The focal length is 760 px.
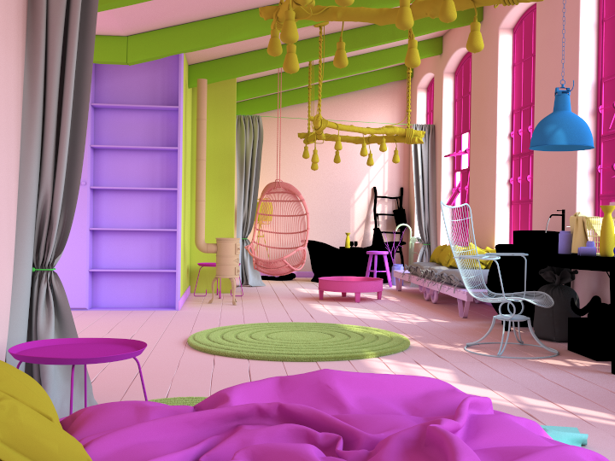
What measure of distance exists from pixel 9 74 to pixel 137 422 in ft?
7.25

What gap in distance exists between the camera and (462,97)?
11.9 metres

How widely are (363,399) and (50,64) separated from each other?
8.56 feet

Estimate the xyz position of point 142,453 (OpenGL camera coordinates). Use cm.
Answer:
(-46, -62, -211)

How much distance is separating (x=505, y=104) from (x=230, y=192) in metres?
4.02

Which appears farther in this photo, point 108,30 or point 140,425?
point 108,30

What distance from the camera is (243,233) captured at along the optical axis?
40.4ft

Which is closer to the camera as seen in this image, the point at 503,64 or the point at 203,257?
the point at 503,64

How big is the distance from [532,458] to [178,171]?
7.16 m

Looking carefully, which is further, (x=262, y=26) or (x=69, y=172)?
(x=262, y=26)

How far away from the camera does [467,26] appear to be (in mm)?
10998

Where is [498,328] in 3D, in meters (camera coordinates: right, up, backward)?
(1.93, -0.99, -7.61)

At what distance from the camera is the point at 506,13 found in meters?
9.41

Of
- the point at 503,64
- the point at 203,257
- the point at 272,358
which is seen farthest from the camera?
the point at 203,257

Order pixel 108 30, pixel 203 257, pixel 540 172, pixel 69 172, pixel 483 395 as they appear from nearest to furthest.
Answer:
pixel 69 172 → pixel 483 395 → pixel 108 30 → pixel 540 172 → pixel 203 257

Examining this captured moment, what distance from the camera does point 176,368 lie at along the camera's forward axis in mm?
5313

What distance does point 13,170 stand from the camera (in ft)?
13.0

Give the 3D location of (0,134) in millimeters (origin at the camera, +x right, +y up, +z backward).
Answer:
(-1496, 469, -3731)

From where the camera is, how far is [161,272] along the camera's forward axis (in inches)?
352

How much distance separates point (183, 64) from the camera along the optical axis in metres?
8.96

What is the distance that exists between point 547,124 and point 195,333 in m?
3.51

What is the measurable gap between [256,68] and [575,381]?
639cm

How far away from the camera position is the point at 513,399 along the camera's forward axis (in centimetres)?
447
